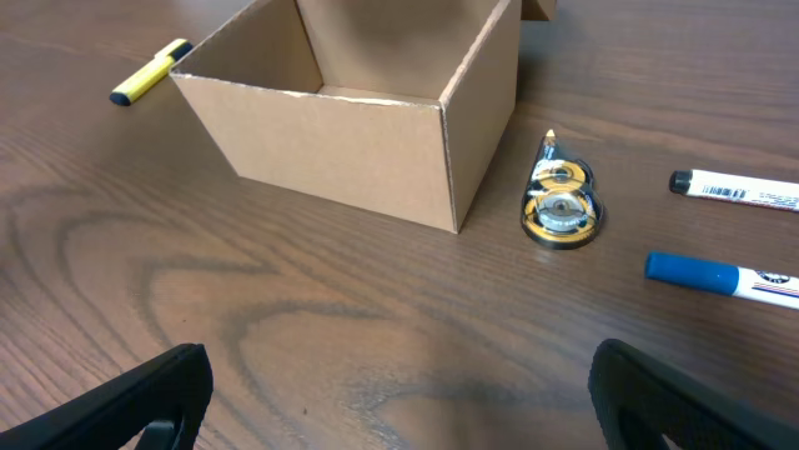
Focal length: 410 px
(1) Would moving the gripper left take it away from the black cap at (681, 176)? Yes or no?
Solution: Yes.
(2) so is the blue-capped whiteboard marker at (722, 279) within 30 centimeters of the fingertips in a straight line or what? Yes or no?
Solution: Yes.
